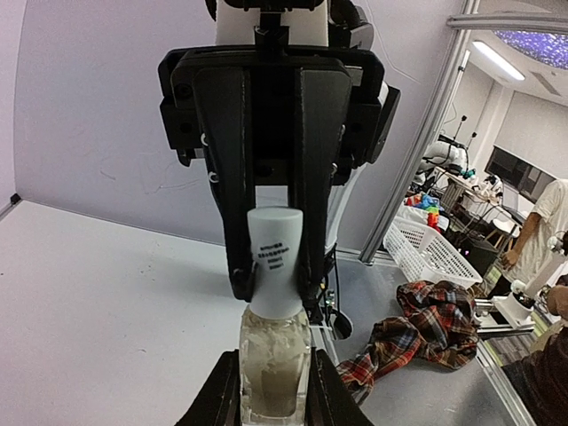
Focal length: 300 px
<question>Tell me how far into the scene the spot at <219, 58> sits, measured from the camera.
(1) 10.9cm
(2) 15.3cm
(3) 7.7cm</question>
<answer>1</answer>
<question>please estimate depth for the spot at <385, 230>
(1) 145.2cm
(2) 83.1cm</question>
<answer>2</answer>
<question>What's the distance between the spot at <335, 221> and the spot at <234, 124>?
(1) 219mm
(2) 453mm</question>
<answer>2</answer>
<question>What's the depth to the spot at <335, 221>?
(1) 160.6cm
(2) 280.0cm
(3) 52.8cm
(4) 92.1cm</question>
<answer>3</answer>
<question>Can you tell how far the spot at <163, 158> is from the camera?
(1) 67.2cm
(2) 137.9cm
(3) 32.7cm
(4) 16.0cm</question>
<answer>1</answer>
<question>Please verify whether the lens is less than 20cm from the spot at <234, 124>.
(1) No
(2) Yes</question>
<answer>2</answer>
